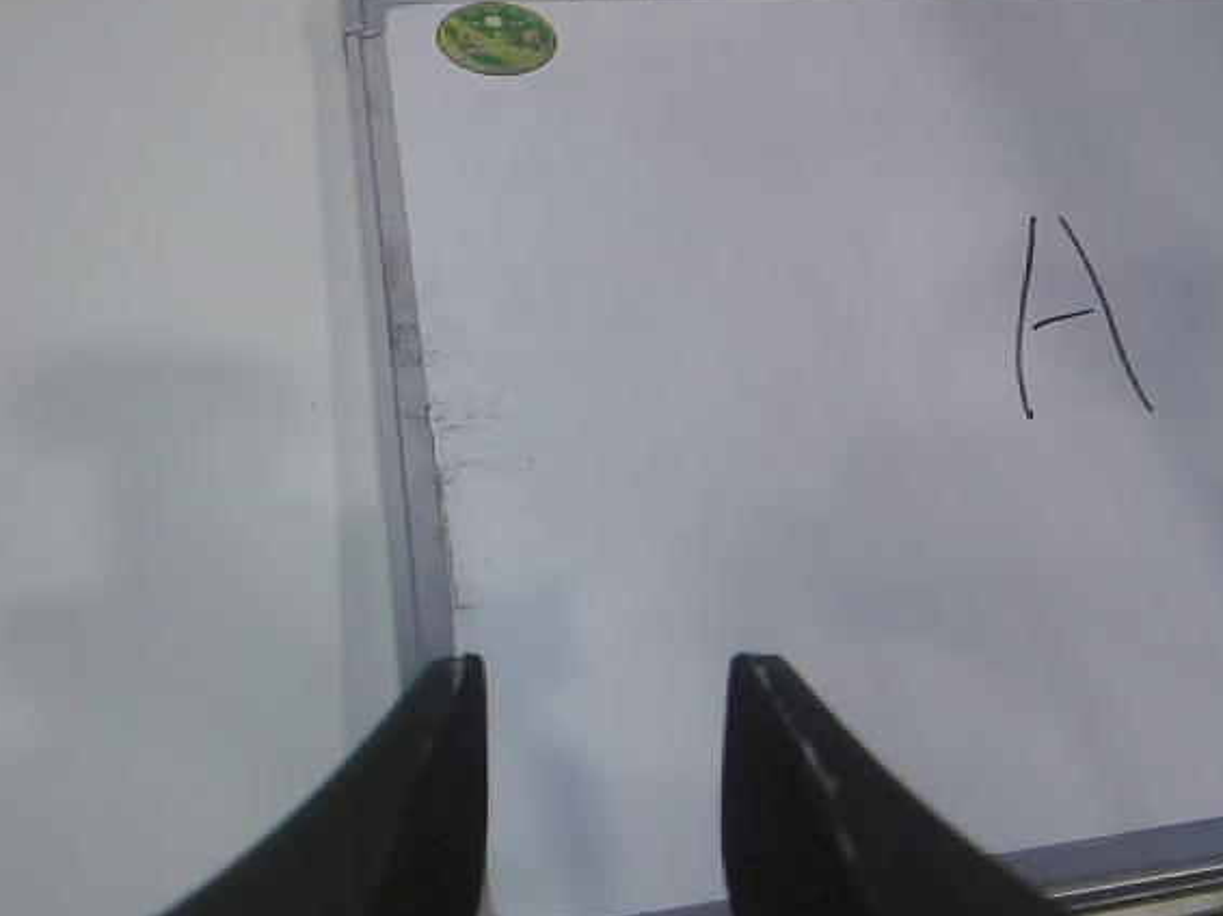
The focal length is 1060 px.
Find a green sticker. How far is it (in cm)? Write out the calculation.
Position in the image: (489, 35)
Edges: (439, 38), (556, 38)
Size in the image = 556 − 439 = 117 px
Actual size ≈ 5.3 cm
Distance from the camera = focal length × actual size / size in the image = 1060 × 5.3 / 117 = 48.0 cm
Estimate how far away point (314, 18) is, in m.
0.499
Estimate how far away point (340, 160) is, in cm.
44.8
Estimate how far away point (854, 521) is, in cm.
36.1
